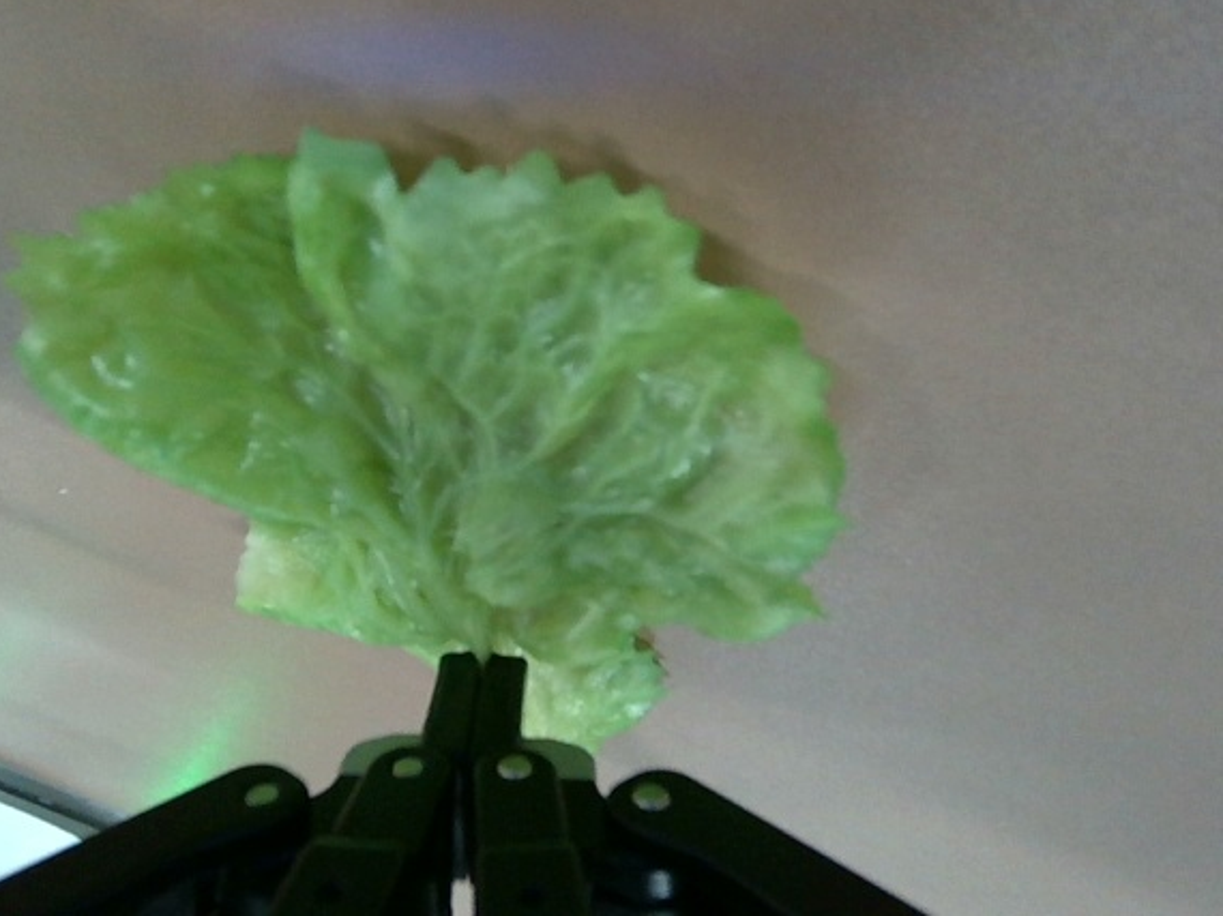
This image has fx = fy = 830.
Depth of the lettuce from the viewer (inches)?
The depth is 4.4 inches.
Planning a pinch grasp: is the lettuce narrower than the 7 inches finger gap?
yes
